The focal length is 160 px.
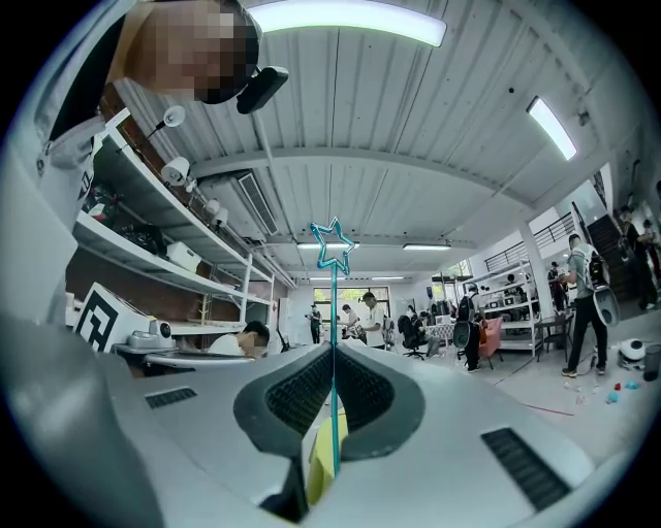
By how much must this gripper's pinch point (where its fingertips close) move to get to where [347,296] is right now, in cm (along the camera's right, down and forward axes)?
(48.8, 109.0, 533.3)

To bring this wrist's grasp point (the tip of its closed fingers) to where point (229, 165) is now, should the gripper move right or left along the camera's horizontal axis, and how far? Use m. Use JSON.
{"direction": "left", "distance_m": 1.209}

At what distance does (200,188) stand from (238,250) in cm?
152.3

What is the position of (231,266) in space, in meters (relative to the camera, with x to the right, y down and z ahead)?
(-1.559, 0.034, 2.130)

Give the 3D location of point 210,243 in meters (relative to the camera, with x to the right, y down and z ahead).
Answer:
(-1.334, -0.222, 1.413)

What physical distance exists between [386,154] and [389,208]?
115.7 cm

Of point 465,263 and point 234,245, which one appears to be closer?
point 234,245

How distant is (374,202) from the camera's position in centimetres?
244.8

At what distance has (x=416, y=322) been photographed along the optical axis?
3797 mm

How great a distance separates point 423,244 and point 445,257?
2.055 metres

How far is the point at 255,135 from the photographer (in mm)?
1335

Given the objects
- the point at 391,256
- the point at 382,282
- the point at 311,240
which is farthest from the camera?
the point at 382,282

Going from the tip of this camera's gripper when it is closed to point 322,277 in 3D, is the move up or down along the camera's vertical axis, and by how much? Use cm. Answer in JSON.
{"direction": "down", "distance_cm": 42.1}

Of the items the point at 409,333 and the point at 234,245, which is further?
the point at 409,333

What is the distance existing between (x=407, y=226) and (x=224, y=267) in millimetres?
3553

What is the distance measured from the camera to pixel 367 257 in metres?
4.485

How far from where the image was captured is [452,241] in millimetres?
3558

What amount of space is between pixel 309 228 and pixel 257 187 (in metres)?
1.488

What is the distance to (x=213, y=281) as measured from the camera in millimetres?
1952

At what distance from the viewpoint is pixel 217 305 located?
2.072 meters

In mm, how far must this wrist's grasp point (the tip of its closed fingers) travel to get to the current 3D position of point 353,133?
1976

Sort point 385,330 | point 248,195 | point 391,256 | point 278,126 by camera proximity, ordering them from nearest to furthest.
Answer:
point 278,126, point 248,195, point 385,330, point 391,256

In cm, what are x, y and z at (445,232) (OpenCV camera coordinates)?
(269.6, -77.2, 325.7)

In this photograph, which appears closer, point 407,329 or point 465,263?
point 407,329

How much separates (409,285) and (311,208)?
200.22 inches

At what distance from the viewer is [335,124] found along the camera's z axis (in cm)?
129.4

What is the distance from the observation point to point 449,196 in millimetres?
2174
